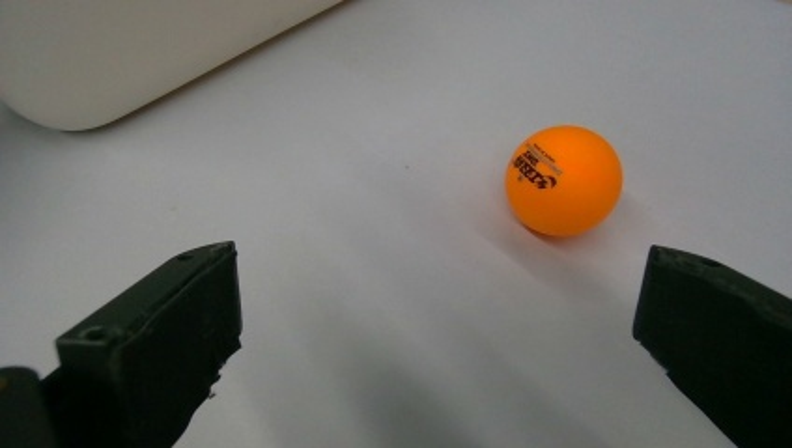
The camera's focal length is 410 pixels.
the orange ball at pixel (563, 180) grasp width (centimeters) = 3.8
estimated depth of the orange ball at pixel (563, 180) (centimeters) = 13.1
